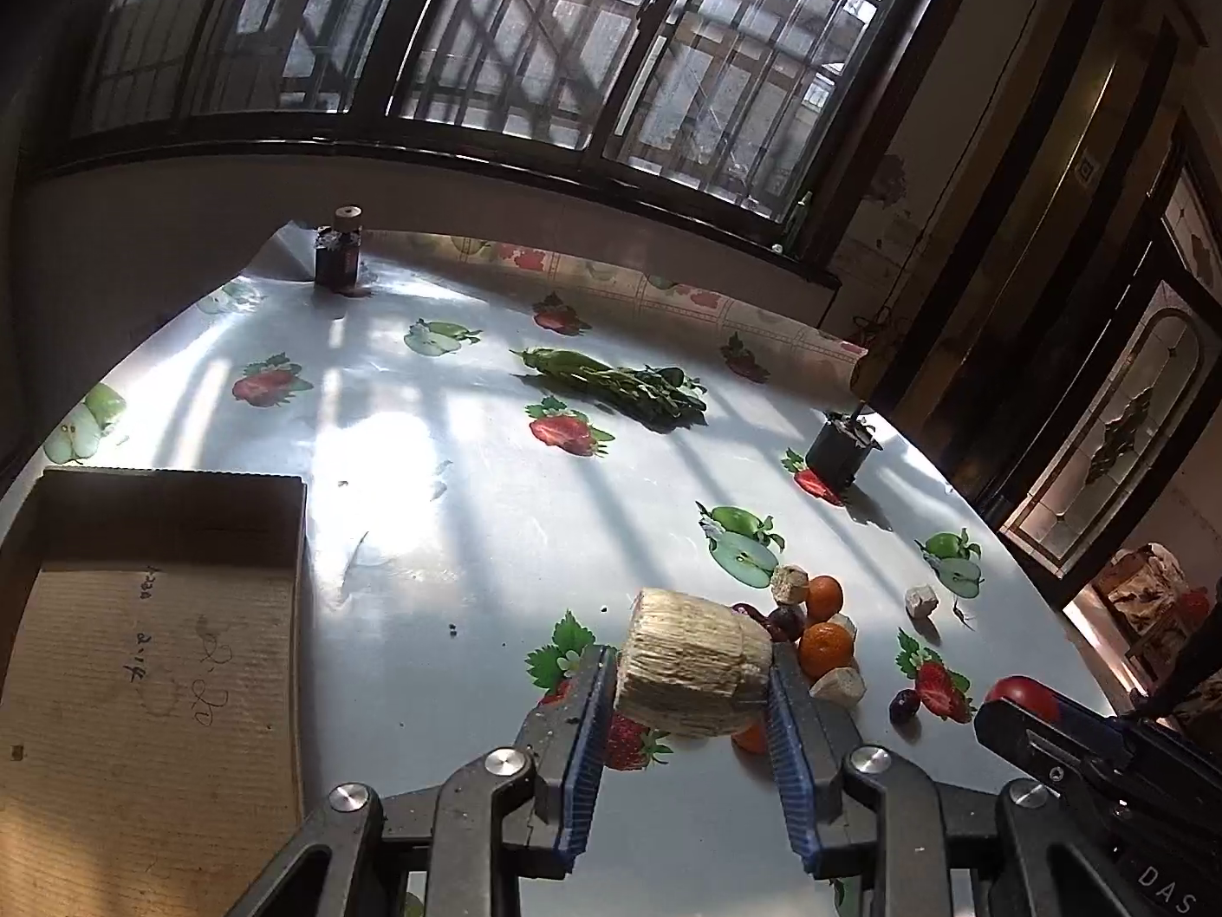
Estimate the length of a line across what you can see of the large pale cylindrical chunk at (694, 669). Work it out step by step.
Actual span ≈ 3.0 cm
Opposite edges: (679, 734), (710, 601)
Span in pixels = √((710 − 679)² + (734 − 601)²) = 137 px
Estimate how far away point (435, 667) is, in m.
0.229
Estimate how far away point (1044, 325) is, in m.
1.231
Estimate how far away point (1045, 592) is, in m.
2.461
